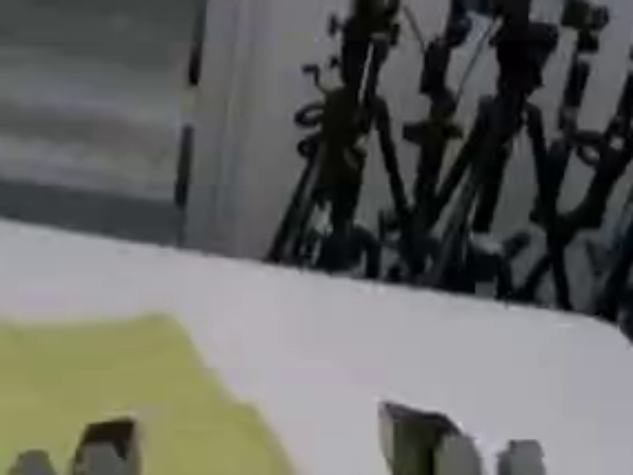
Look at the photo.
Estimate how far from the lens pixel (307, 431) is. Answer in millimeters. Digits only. 443
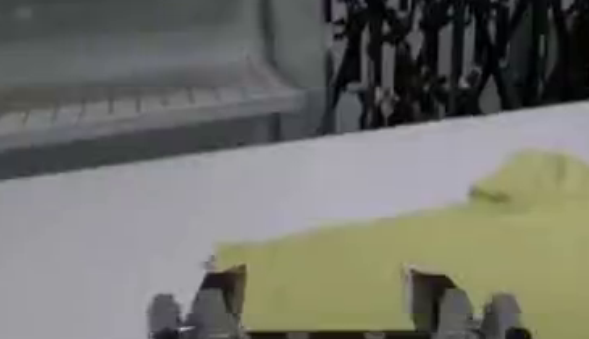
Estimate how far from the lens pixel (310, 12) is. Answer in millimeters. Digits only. 1089
